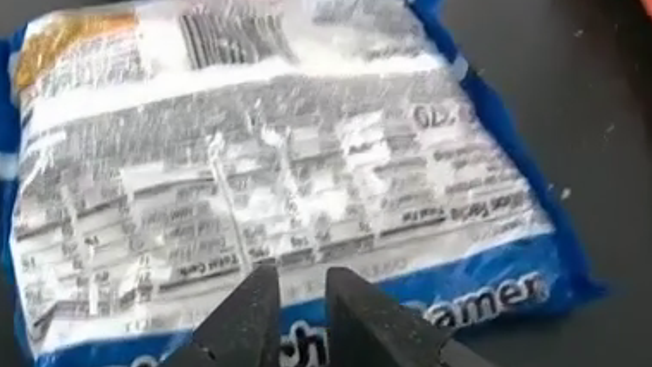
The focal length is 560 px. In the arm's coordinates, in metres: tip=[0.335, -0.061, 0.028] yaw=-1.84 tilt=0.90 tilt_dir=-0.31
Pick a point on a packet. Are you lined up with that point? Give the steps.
Packet: pixel (250, 124)
Spot straight below the gripper: (303, 293)
Error right in the picture ~ -0.011 m
Error up in the picture ~ 0.037 m
Picture right, in the arm's axes = (cos(yaw), sin(yaw)) = (cos(-1.84), sin(-1.84)) = (-0.266, -0.964)
Picture up, in the arm's axes = (-sin(yaw), cos(yaw)) = (0.964, -0.266)
Move = error right * picture right + error up * picture up = -0.011 * (-0.266, -0.964) + 0.037 * (0.964, -0.266) = (0.039, 0.001) m
Goal = tip + move = (0.335, -0.061) + (0.039, 0.001) = (0.374, -0.060) m
Distance to move = sqrt(0.039**2 + 0.001**2) = 0.039 m
Lined up (within 0.02 m)? 0.039 >= 0.02, so no
